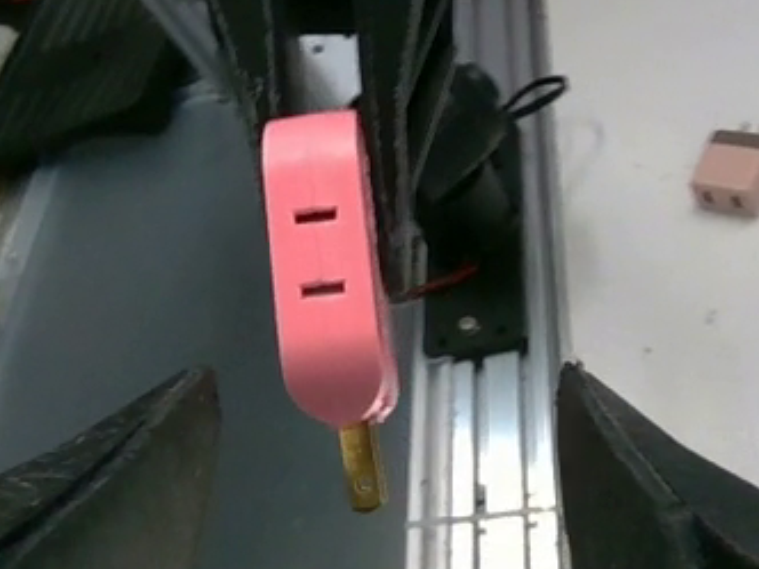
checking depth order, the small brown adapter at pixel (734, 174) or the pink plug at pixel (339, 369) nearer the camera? The pink plug
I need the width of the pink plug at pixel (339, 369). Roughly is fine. Approximately 0.02 m
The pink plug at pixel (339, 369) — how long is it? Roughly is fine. Approximately 0.08 m
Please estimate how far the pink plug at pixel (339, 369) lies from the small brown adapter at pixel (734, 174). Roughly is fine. Approximately 0.45 m
